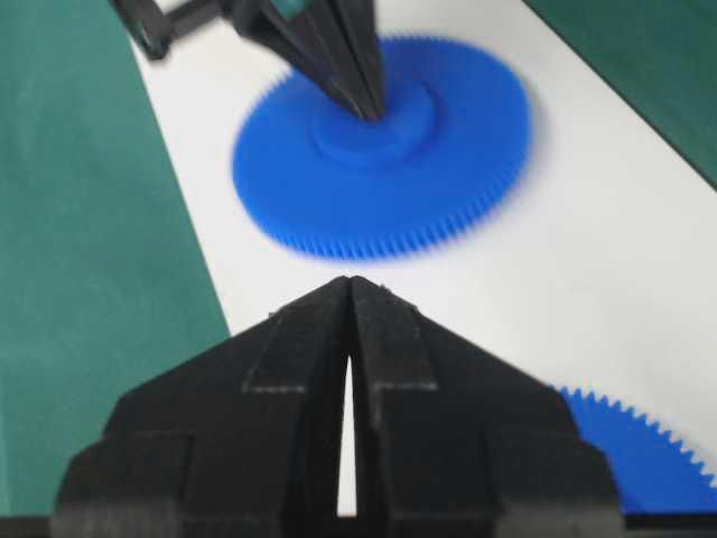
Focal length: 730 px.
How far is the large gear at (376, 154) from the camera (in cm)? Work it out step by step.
Actual size ≈ 14.5 cm
Endpoints: (244, 207), (525, 96)
Size in pixels = √((525 − 244)² + (207 − 96)²) = 302 px
Depth = focal length × actual size / size in pixels = 730 × 14.5 / 302 = 35.0 cm
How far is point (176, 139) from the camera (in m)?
0.405
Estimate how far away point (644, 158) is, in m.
0.328
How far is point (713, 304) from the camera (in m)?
0.284
